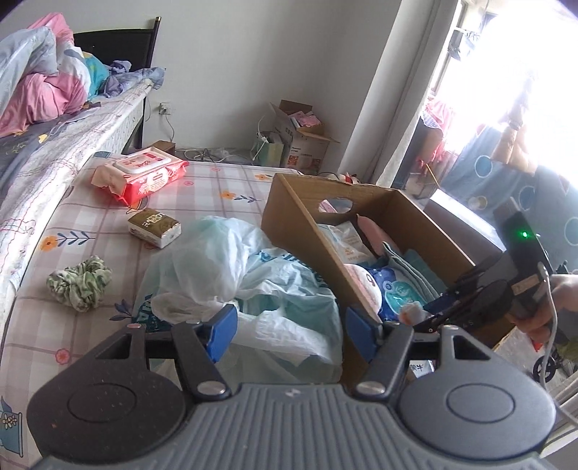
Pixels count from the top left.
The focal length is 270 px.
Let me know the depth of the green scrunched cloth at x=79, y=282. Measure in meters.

Approximately 0.242 m.

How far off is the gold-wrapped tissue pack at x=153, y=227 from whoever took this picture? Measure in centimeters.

The depth is 36.8 cm.

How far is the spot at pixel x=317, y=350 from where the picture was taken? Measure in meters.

Its depth is about 0.218 m.

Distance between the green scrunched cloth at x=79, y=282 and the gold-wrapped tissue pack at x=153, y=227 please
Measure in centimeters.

~15.0 cm

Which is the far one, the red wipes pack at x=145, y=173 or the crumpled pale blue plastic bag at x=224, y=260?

That's the red wipes pack.

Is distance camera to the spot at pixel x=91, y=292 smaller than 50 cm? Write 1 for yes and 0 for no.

1

